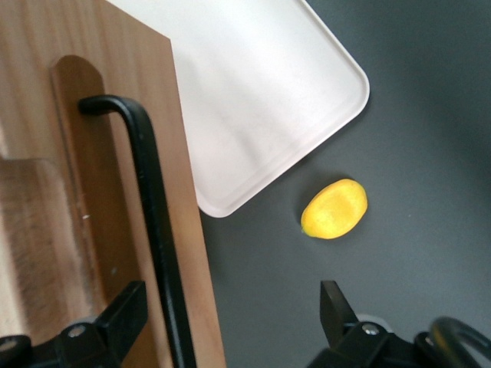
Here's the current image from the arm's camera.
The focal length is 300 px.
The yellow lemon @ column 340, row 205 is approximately five centimetres in width.
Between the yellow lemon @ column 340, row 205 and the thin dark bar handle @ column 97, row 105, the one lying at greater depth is the yellow lemon.
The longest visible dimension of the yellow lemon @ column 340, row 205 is eight centimetres.
